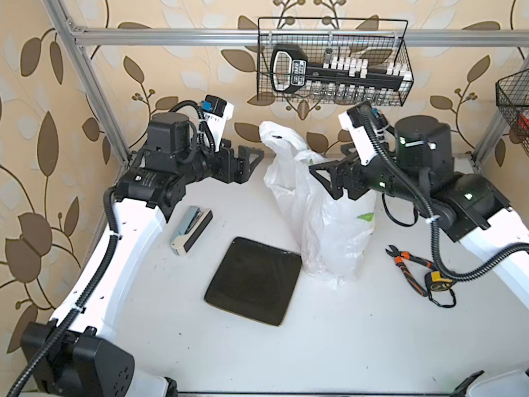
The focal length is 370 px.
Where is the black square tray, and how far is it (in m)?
(258, 280), 0.932 m
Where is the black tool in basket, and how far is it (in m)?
(290, 71), 0.863 m
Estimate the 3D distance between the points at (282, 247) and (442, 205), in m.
0.57
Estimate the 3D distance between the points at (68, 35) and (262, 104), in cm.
53.0
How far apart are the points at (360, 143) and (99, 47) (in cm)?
78.2
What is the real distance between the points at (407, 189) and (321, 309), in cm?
52.4
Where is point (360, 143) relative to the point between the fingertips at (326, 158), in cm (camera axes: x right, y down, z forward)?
4.8, -1.8, -6.5
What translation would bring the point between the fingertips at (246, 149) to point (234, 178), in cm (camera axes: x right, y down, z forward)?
-1.6, 6.2, -6.9
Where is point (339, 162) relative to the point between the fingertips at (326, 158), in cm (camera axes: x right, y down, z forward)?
0.9, 1.6, -9.9
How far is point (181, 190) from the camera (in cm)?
56.7
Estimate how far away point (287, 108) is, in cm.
112.5
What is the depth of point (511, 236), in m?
0.45
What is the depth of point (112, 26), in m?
0.94
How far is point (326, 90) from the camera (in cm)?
89.7
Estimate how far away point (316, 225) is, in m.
0.81
